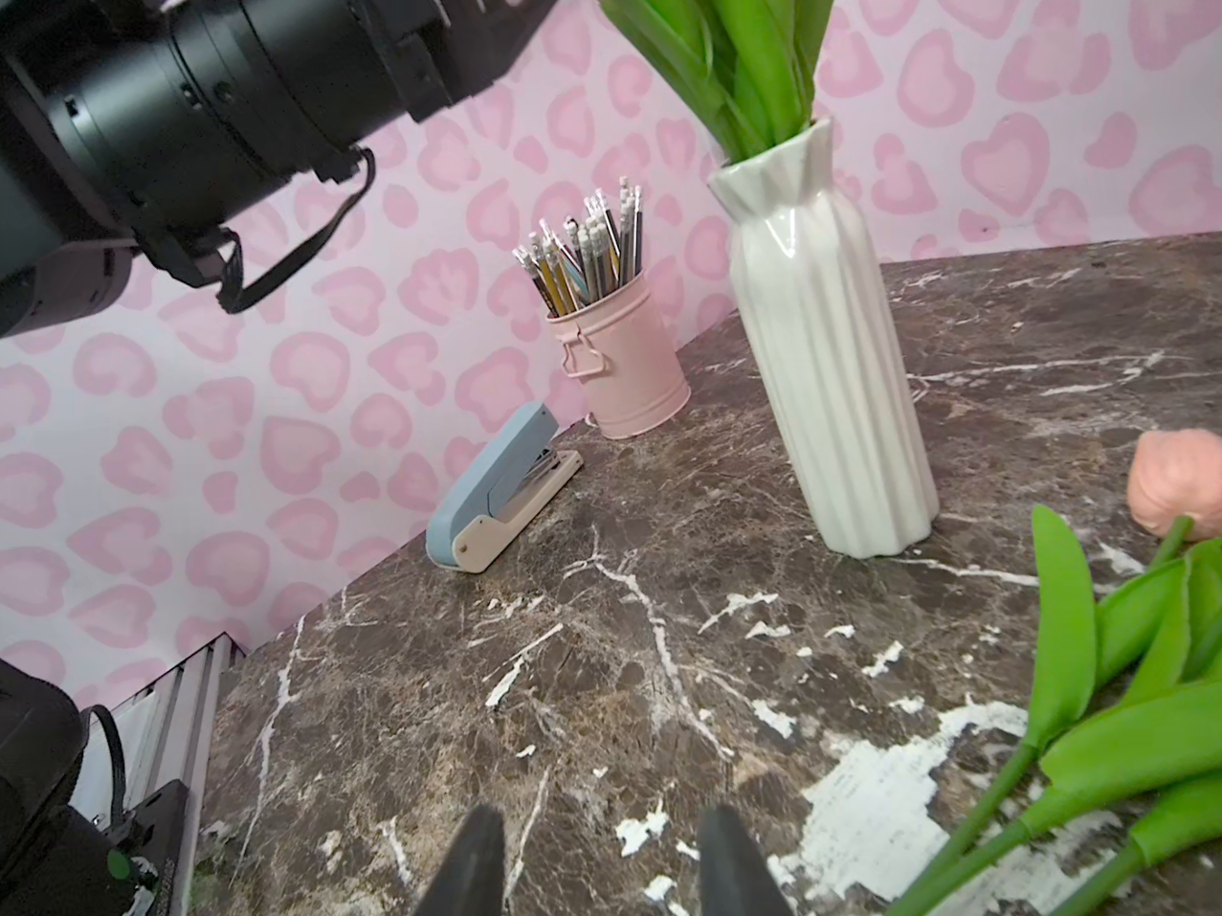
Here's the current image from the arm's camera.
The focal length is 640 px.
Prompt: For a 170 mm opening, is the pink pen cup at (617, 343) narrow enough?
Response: Yes.

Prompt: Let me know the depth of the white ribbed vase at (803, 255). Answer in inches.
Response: Roughly 9.9 in.

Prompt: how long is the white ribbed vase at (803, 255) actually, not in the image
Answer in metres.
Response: Roughly 0.178 m.

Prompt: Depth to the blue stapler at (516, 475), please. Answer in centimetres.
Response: Roughly 51.6 cm.

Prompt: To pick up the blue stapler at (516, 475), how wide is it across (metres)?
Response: Roughly 0.062 m.

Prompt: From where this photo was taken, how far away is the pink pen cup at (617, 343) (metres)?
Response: Roughly 0.531 m.

